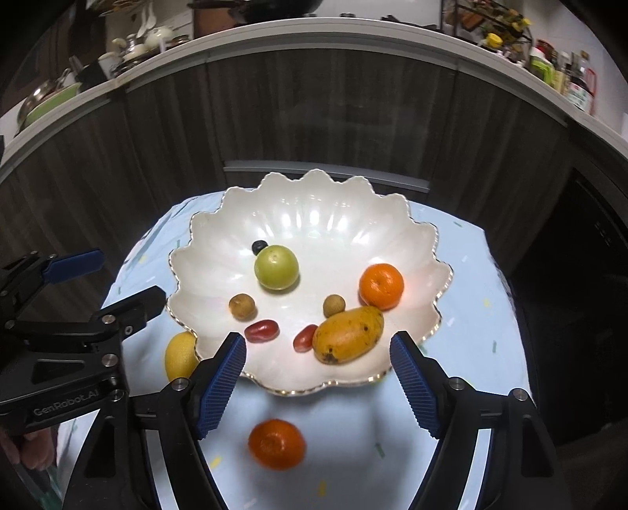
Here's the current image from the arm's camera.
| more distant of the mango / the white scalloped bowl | the white scalloped bowl |
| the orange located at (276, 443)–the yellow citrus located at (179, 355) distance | 0.10m |
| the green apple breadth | 0.05m |
